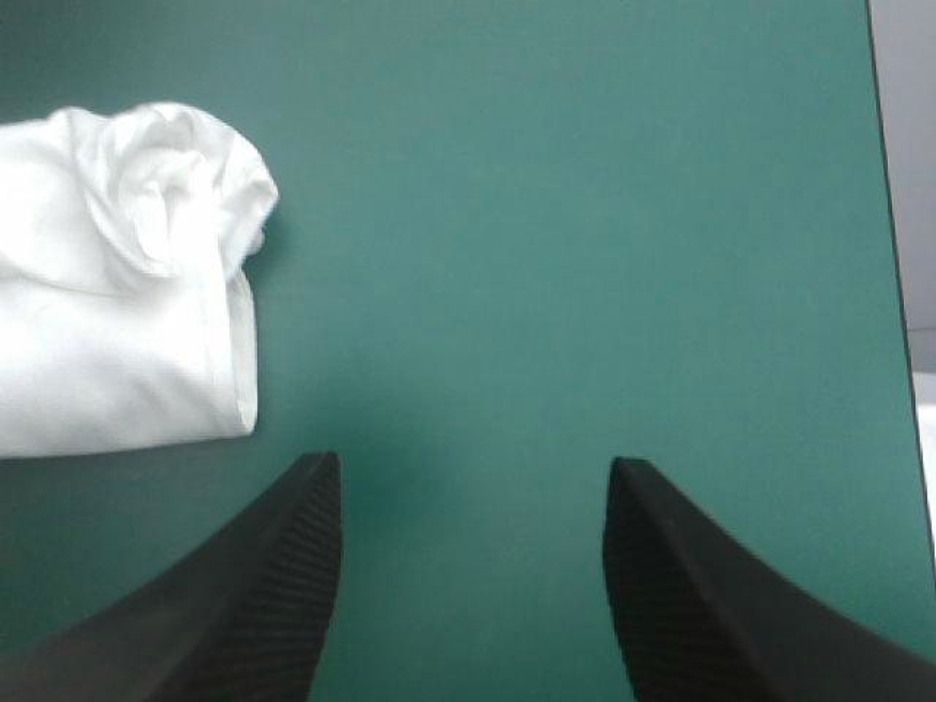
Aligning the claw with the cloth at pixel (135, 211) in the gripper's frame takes 11.3 cm left and 2.0 cm up.
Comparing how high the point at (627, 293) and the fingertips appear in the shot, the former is higher.
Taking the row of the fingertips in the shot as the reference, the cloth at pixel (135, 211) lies above it.
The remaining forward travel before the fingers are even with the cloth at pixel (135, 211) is 13.8 cm.
